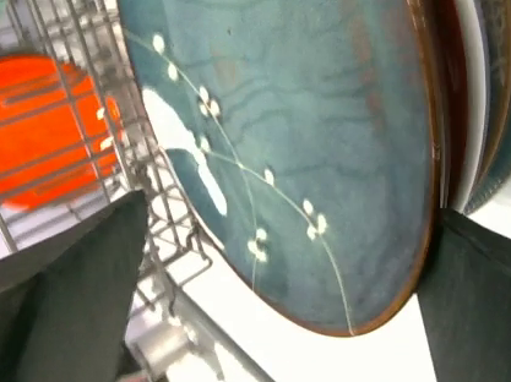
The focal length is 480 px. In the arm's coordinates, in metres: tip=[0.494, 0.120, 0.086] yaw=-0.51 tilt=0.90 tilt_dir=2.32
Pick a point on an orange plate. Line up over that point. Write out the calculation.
Orange plate: pixel (15, 115)
Going straight down, the gripper lands at: (327, 171)
Offset right in the picture ≈ -0.356 m
Offset up in the picture ≈ -0.136 m (as if seen from straight overhead; perspective puts the point's pixel above the landing spot)
Picture right, in the arm's axes = (cos(yaw), sin(yaw)) = (cos(-0.51), sin(-0.51)) = (0.873, -0.488)
Picture up, in the arm's axes = (-sin(yaw), cos(yaw)) = (0.488, 0.873)
Move = offset right × picture right + offset up × picture up = -0.356 × (0.873, -0.488) + (-0.136) × (0.488, 0.873) = (-0.377, 0.055) m
Target = tip + move = (0.494, 0.120) + (-0.377, 0.055) = (0.117, 0.175) m
Length of the move = √((-0.377)² + 0.055²) = 0.381 m
Lined up to begin with (within 0.02 m)? 0.381 ≥ 0.02, so no
